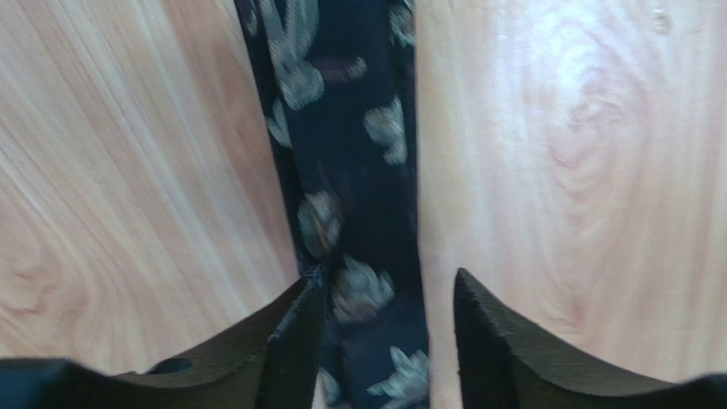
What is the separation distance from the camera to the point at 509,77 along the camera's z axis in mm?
132

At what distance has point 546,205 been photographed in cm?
15.1

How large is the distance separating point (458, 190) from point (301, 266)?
56 mm

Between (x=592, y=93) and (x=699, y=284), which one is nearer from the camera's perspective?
(x=592, y=93)

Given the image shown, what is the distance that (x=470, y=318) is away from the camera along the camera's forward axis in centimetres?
11.6

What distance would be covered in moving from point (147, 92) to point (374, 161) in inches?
2.69

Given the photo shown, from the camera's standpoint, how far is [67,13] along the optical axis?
0.426ft

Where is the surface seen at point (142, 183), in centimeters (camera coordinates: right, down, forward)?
(-7.0, -0.7, 15.3)

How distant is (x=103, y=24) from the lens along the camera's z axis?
13.1cm

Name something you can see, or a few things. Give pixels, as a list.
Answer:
- tie (351,174)

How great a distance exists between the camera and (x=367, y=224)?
0.452ft

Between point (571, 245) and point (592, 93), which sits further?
point (571, 245)

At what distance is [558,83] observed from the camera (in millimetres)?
132

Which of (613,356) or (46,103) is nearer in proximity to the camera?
(46,103)

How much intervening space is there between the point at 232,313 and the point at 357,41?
4.34 inches

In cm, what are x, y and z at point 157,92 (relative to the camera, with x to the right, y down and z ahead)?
(-5.9, -3.2, 13.9)

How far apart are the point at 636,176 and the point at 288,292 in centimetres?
11.3

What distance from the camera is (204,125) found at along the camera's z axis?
14.3 centimetres
